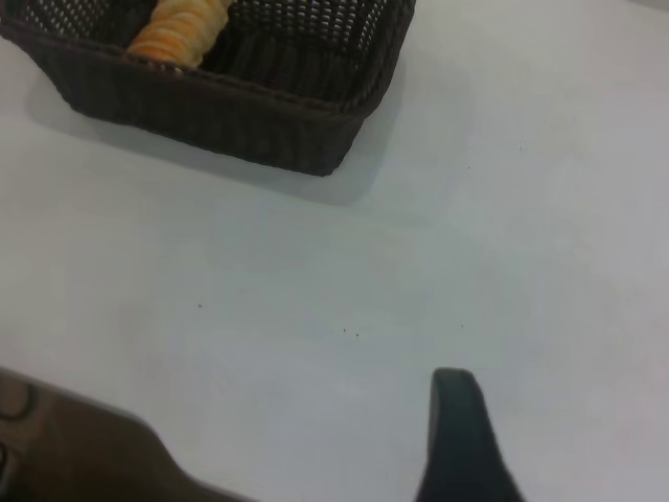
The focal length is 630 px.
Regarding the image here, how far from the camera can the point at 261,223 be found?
50.6 cm

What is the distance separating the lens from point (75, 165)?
0.522 m

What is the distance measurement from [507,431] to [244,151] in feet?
0.948

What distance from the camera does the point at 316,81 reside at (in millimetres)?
569

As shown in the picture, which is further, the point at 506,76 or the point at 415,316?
the point at 506,76

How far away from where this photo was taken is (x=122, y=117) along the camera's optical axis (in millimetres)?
523

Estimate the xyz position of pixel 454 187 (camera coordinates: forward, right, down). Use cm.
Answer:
(53.6, 10.6, -5.8)

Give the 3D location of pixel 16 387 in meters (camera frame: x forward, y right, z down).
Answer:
(0.433, -0.211, 0.089)

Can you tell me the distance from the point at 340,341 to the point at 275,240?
0.098 meters

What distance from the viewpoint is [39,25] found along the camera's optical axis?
0.505 metres

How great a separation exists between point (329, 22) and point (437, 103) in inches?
4.74

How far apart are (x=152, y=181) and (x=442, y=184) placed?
0.240m

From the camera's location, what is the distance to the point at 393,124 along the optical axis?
0.567 meters

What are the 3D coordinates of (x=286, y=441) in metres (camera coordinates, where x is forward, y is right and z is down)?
(0.421, -0.028, 0.123)

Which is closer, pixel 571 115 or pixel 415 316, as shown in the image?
pixel 415 316

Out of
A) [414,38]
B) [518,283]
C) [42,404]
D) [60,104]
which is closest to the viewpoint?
[42,404]

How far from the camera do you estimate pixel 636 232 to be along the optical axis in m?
0.525

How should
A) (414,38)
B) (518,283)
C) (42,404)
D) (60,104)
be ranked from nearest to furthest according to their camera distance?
(42,404), (518,283), (60,104), (414,38)

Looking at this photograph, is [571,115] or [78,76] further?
[571,115]

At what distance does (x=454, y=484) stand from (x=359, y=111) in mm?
370

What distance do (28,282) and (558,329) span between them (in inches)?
15.39

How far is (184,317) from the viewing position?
0.461m

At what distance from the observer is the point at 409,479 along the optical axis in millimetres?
414
